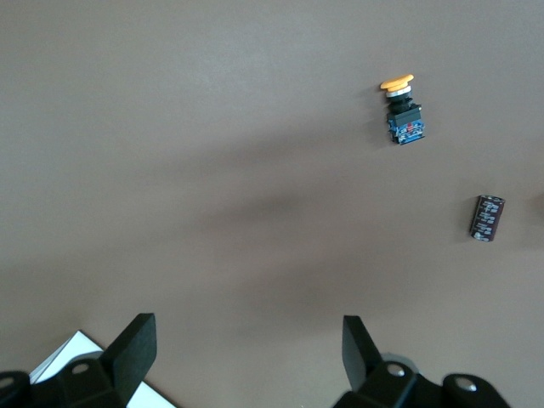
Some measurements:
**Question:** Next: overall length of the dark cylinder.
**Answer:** The length of the dark cylinder is about 7 cm.

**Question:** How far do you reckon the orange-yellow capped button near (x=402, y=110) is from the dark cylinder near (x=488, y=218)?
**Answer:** The estimated distance from the dark cylinder to the orange-yellow capped button is 20 cm.

